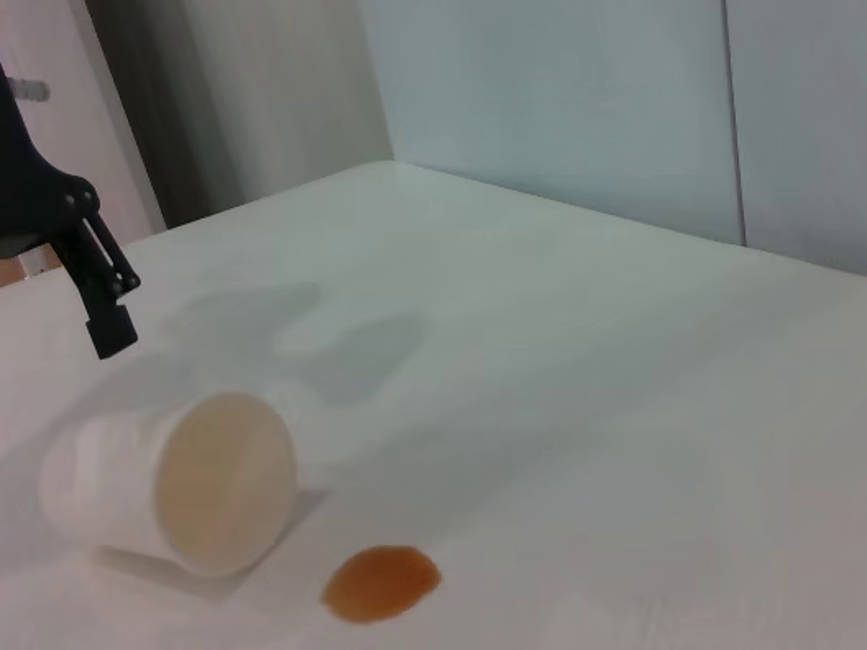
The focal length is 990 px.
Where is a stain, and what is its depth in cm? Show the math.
Pixel: (383, 580)
Opposite edges: (338, 616), (419, 552)
Size in the image = sqrt((419 - 338)^2 + (616 - 552)^2) = 103 px
True size ≈ 3.8 cm
Depth = focal length * true size / size in the image = 990 * 3.8 / 103 = 36.5 cm
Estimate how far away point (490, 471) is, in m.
0.431
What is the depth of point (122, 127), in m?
1.623
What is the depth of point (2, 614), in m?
0.400
